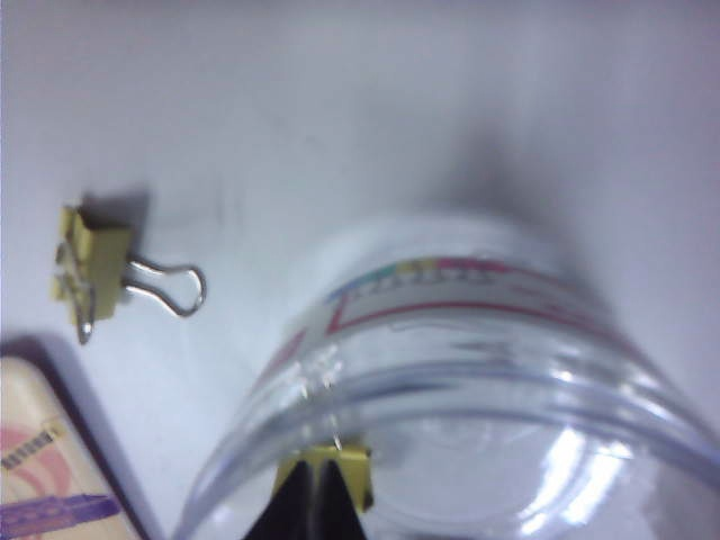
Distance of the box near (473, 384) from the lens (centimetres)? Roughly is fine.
11 cm
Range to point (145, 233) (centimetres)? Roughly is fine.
13 cm
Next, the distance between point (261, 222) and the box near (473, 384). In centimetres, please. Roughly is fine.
6 cm
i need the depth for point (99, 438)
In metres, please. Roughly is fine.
0.15 m
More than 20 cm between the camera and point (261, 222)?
no
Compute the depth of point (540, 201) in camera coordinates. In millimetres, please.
117 mm
